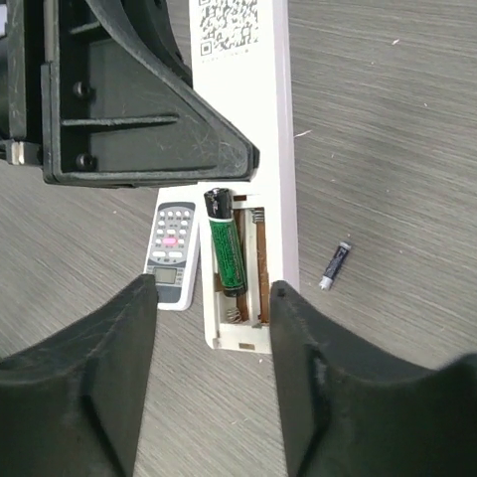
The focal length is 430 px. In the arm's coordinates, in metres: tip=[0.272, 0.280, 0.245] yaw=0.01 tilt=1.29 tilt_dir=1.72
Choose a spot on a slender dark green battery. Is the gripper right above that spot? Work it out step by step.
Slender dark green battery: at (219, 196)
Spot straight below the gripper: (235, 301)
Offset right in the picture: about 0.002 m
Offset up in the picture: about 0.036 m
Picture right, in the arm's axes = (cos(yaw), sin(yaw)) = (cos(0.01), sin(0.01)) = (1.000, 0.010)
Picture up, in the arm's axes = (-sin(yaw), cos(yaw)) = (-0.010, 1.000)
Move = offset right * picture right + offset up * picture up = 0.002 * (1.000, 0.010) + 0.036 * (-0.010, 1.000) = (0.002, 0.036) m
New position = tip + move = (0.272, 0.280) + (0.002, 0.036) = (0.274, 0.316) m
Distance to move = sqrt(0.002^2 + 0.036^2) = 0.036 m
Lined up (within 0.02 m)? 0.036 >= 0.02, so no
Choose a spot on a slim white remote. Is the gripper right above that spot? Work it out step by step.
Slim white remote: at (172, 245)
Spot straight below the gripper: (235, 301)
Offset right in the picture: about -0.148 m
Offset up in the picture: about 0.110 m
Picture right, in the arm's axes = (cos(yaw), sin(yaw)) = (cos(0.01), sin(0.01)) = (1.000, 0.010)
Picture up, in the arm's axes = (-sin(yaw), cos(yaw)) = (-0.010, 1.000)
Move = offset right * picture right + offset up * picture up = -0.148 * (1.000, 0.010) + 0.110 * (-0.010, 1.000) = (-0.149, 0.109) m
New position = tip + move = (0.272, 0.280) + (-0.149, 0.109) = (0.123, 0.389) m
Distance to move = sqrt((-0.149)^2 + 0.109^2) = 0.185 m
Lined up (within 0.02 m)? 0.185 >= 0.02, so no
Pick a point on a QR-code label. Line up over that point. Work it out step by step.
QR-code label: at (228, 29)
Spot straight below the gripper: (235, 301)
Offset right in the picture: about 0.015 m
Offset up in the picture: about 0.095 m
Picture right, in the arm's axes = (cos(yaw), sin(yaw)) = (cos(0.01), sin(0.01)) = (1.000, 0.010)
Picture up, in the arm's axes = (-sin(yaw), cos(yaw)) = (-0.010, 1.000)
Move = offset right * picture right + offset up * picture up = 0.015 * (1.000, 0.010) + 0.095 * (-0.010, 1.000) = (0.014, 0.095) m
New position = tip + move = (0.272, 0.280) + (0.014, 0.095) = (0.286, 0.375) m
Distance to move = sqrt(0.014^2 + 0.095^2) = 0.096 m
Lined up before moving (within 0.02 m)? 0.096 >= 0.02, so no
